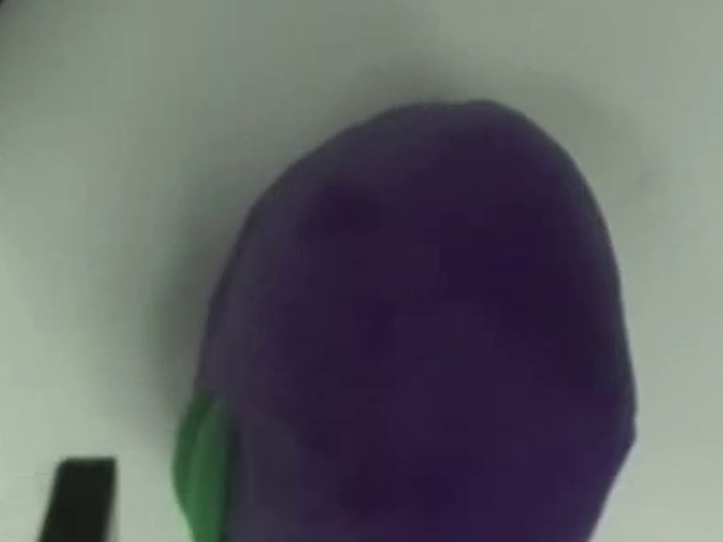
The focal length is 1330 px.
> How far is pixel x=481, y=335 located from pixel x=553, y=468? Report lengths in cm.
2.1 centimeters
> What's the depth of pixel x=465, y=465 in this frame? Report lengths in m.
0.176 meters
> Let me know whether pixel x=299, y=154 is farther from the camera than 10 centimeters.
yep
